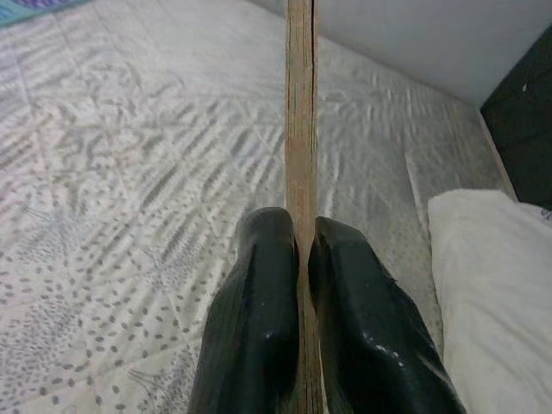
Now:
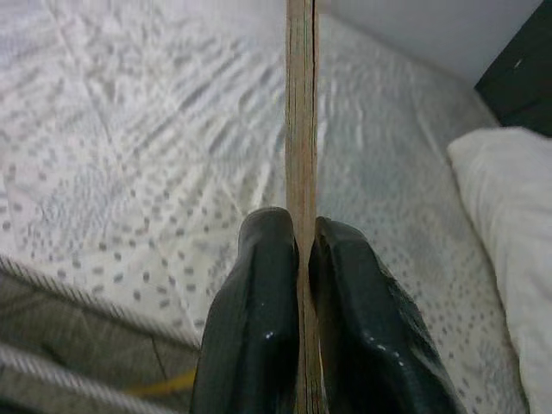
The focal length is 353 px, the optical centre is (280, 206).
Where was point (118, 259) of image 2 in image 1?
[54, 404]
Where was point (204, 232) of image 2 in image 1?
[143, 359]
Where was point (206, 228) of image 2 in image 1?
[145, 354]
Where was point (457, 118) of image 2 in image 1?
[452, 154]
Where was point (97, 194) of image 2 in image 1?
[44, 330]
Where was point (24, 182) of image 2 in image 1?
out of view
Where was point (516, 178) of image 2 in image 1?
[476, 264]
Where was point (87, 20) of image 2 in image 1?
[63, 107]
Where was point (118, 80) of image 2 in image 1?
[83, 181]
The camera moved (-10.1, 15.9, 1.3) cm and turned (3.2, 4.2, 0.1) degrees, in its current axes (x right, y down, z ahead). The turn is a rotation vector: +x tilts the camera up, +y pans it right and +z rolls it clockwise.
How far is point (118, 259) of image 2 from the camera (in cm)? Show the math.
Match in image 1: (54, 404)
Lens distortion: small
Corrected for the turn = (54, 404) rotated by (-3.2, -4.2, -0.1) degrees = (7, 443)
Disparity in y = 443 - 259 = 184 px
Pixels from centre = 443 - 206 = 237 px
Depth = (focal length * move down - pixels from centre * move ahead) / disparity = (353 * 15.9 - 237 * 1.3) / 184 = (5612.7 - 308.1) / 184 = 5304.6 / 184 = 28.8 cm
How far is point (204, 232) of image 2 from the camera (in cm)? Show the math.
Match in image 1: (143, 359)
Lens distortion: small
Corrected for the turn = (143, 359) rotated by (-3.2, -4.2, -0.1) degrees = (108, 389)
Disparity in y = 389 - 232 = 157 px
Pixels from centre = 389 - 206 = 183 px
Depth = (focal length * move down - pixels from centre * move ahead) / disparity = (353 * 15.9 - 183 * 1.3) / 157 = (5612.7 - 237.9) / 157 = 5374.8 / 157 = 34.2 cm
